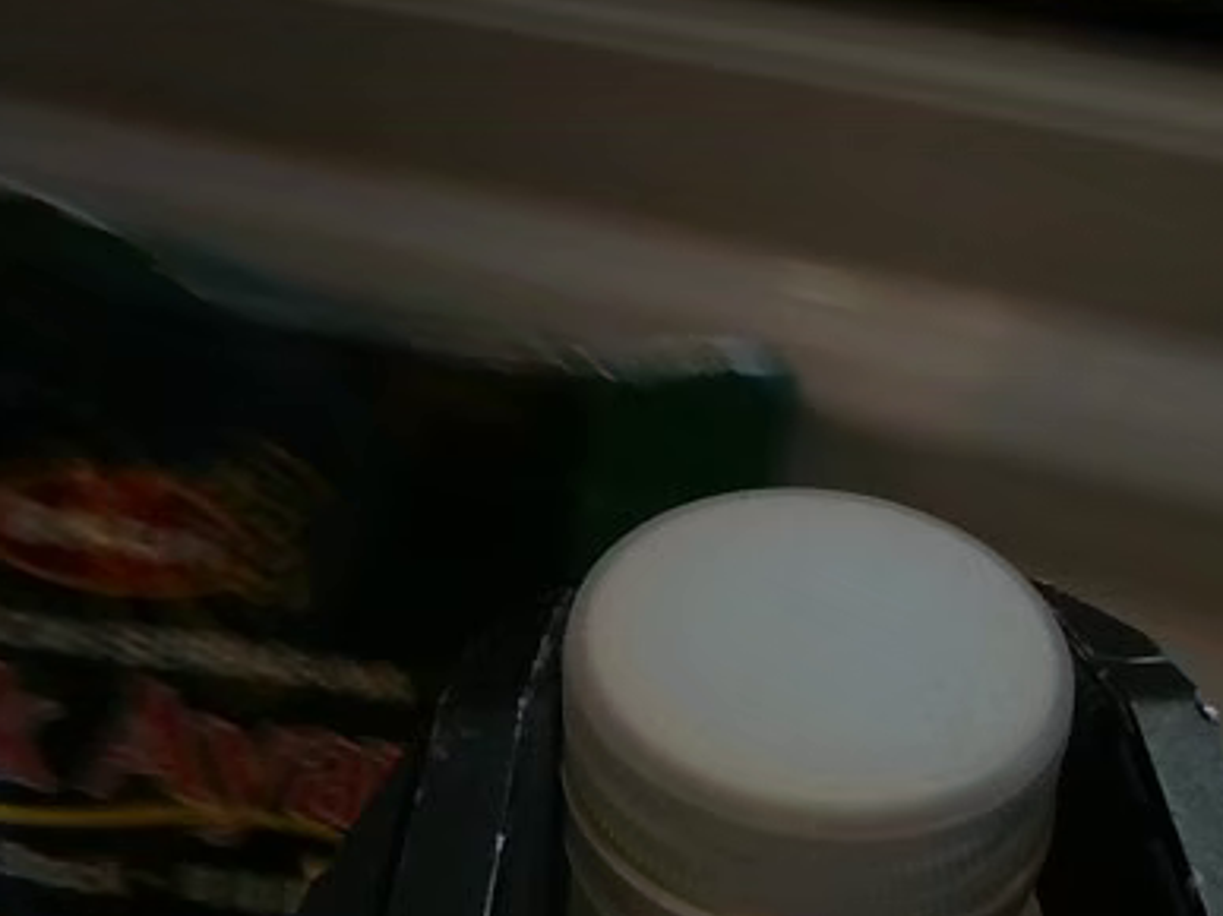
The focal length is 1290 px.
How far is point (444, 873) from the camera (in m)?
0.071
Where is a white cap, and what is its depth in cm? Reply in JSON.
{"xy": [823, 690], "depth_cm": 8.0}
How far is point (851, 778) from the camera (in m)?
0.075
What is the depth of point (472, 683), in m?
0.083
